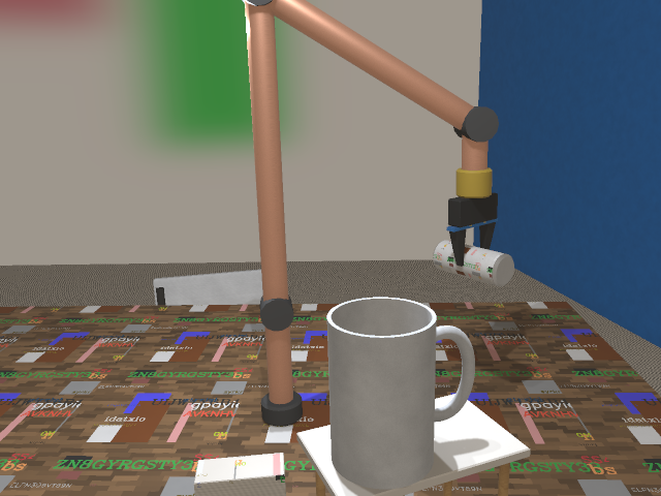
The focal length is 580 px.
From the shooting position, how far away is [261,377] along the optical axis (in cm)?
112.8

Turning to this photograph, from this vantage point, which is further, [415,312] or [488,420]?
[488,420]

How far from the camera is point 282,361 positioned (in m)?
0.942

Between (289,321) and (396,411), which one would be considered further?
(289,321)

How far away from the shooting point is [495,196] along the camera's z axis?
3.106 feet

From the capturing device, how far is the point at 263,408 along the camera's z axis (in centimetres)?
96.2

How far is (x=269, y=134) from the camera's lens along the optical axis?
849 mm

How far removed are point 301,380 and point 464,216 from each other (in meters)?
0.452

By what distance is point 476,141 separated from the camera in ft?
2.896

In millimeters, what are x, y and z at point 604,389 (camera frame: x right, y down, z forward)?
(496, 255, 1049)

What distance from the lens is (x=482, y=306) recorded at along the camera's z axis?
146.7 cm

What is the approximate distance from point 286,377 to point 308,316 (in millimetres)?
481

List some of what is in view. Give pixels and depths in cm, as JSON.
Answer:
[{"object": "can", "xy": [475, 264], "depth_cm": 92.4}, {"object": "mug", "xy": [387, 389], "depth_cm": 38.5}]

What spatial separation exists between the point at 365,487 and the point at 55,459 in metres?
0.675

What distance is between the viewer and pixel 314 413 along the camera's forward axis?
99.5 cm

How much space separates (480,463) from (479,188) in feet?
1.802

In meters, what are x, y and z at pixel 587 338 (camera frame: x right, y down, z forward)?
(0.559, 0.197, 1.262)

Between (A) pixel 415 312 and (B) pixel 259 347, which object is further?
(B) pixel 259 347
